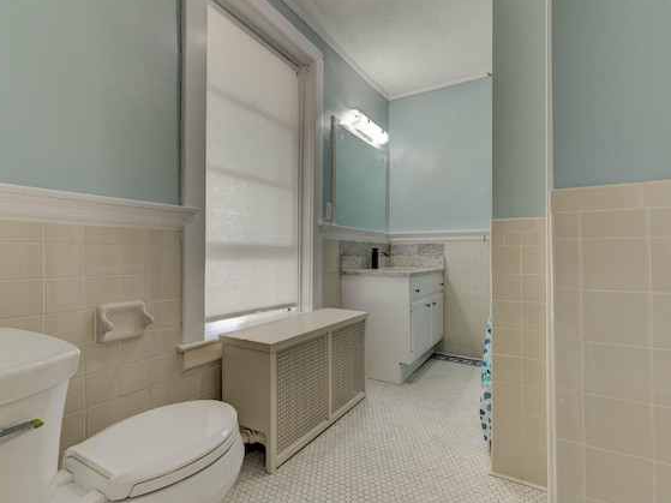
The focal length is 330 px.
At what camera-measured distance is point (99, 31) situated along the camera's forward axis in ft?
3.94

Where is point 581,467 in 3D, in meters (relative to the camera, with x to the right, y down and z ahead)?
(0.48, 0.42, 0.64)

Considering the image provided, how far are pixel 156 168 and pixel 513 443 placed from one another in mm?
1854

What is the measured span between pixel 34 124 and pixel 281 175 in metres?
1.30

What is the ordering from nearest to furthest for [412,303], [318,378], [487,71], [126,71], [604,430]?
1. [604,430]
2. [126,71]
3. [318,378]
4. [412,303]
5. [487,71]

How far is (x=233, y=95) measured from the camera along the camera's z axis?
185 cm

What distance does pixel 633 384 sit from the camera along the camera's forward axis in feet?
2.00

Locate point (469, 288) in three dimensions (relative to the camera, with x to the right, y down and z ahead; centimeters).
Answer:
(122, 34, 301)

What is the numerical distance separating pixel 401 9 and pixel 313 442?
2679 mm

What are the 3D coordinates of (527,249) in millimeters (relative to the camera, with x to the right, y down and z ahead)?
(765, -10, 1325)

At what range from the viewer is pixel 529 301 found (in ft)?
4.32

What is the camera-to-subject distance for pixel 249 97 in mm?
1956

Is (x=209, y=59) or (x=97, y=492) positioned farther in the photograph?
(x=209, y=59)

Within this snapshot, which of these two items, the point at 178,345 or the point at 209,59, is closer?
the point at 178,345

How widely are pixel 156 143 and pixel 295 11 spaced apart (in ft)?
4.77

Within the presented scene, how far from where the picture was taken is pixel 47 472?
585 millimetres

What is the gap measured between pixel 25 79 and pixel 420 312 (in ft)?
7.99

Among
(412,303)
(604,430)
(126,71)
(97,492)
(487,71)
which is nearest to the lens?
(604,430)

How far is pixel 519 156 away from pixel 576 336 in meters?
0.95

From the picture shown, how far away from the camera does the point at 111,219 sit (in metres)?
1.23

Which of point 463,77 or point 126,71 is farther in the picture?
point 463,77

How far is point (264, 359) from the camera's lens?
4.68 feet

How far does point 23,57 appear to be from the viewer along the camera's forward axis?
40.5 inches
